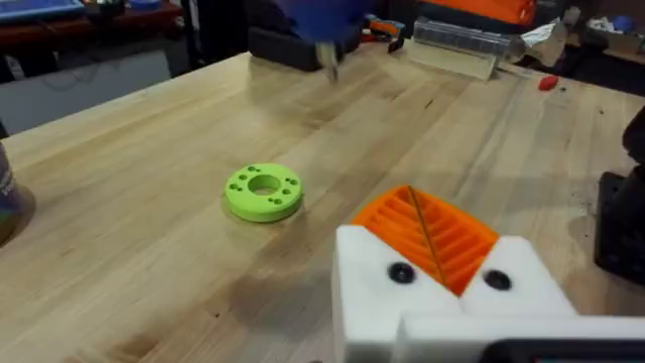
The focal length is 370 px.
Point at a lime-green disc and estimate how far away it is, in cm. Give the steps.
Pixel: (263, 190)
Opposite edges: (225, 193), (301, 193)
Size in the image = 301 - 225 = 76 px
Physical size ~ 8.5 cm
Depth = focal length * physical size / size in the image = 370 * 8.5 / 76 = 41.4 cm
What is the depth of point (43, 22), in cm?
117.8
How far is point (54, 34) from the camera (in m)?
1.178
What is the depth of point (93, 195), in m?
0.421
